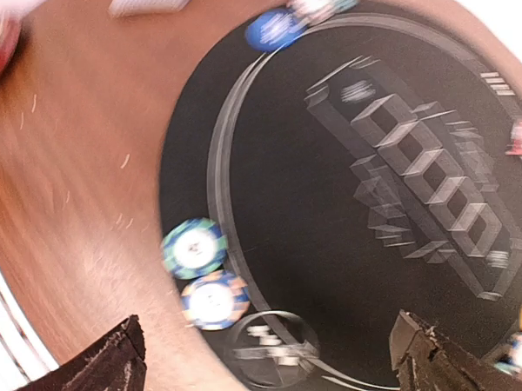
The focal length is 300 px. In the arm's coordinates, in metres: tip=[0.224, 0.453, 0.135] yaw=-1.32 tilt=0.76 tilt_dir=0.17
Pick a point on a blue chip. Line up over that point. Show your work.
Blue chip: at (276, 29)
Going straight down, the gripper lands at: (259, 309)
Gap right in the image ~ 0.019 m
Gap up in the image ~ 0.253 m
Image right, in the arm's axes = (cos(yaw), sin(yaw)) = (cos(-1.32), sin(-1.32)) = (0.248, -0.969)
Image up, in the arm's axes = (-sin(yaw), cos(yaw)) = (0.969, 0.248)
Move = gap right * image right + gap up * image up = 0.019 * (0.248, -0.969) + 0.253 * (0.969, 0.248) = (0.250, 0.044) m
Goal = tip + move = (0.224, 0.453) + (0.250, 0.044) = (0.474, 0.497) m
Distance to move = sqrt(0.250**2 + 0.044**2) = 0.254 m
Lined up before moving (within 0.02 m)? 0.254 >= 0.02, so no
